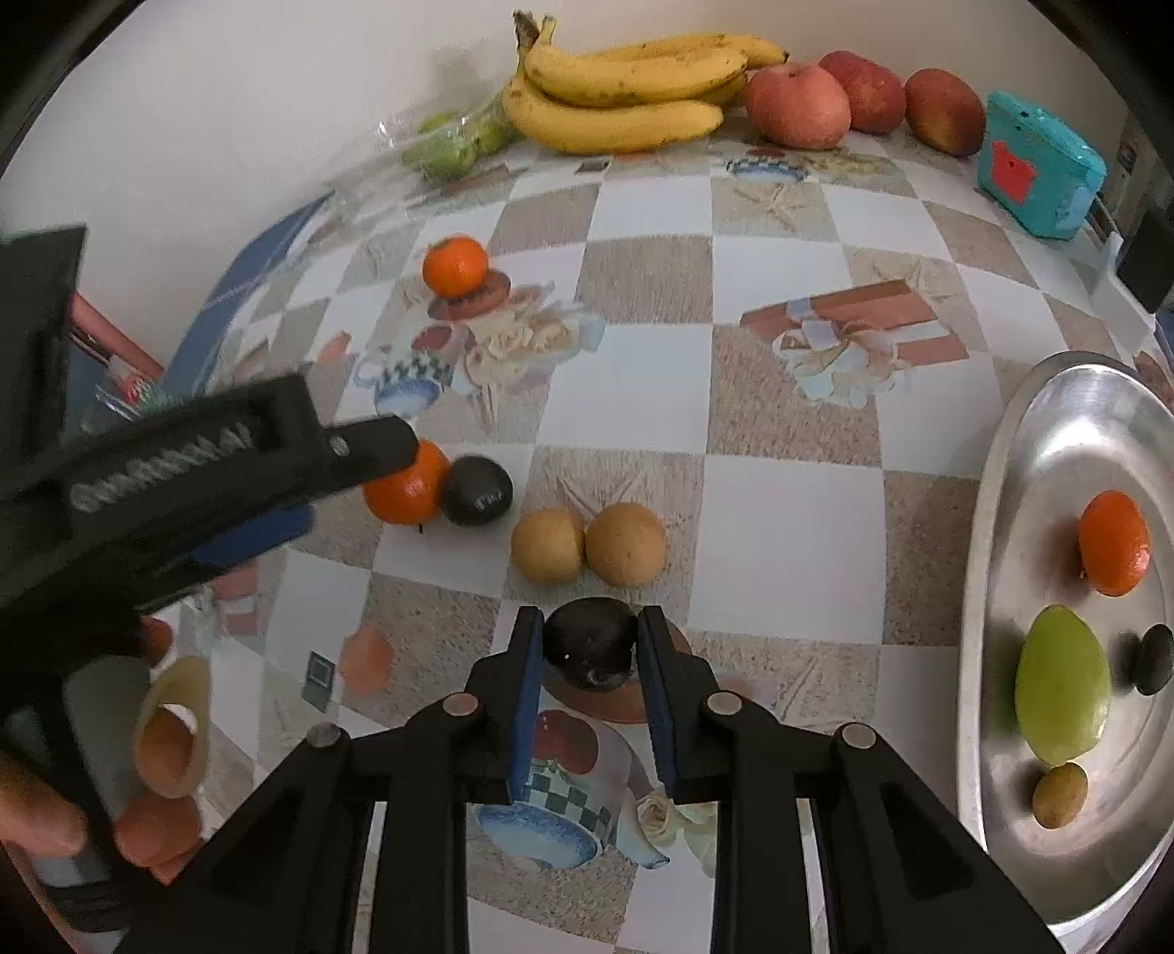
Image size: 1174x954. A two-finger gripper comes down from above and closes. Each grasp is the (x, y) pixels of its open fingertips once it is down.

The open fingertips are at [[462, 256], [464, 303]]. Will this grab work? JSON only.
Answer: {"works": true}

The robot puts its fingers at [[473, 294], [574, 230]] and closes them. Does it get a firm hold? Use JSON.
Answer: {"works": false, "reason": "slips"}

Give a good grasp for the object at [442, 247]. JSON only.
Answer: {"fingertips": [[415, 311], [506, 242]]}

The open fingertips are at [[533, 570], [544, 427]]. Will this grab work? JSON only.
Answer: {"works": false, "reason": "finger_hits_object"}

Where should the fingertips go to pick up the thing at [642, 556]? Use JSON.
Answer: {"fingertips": [[593, 625], [594, 485]]}

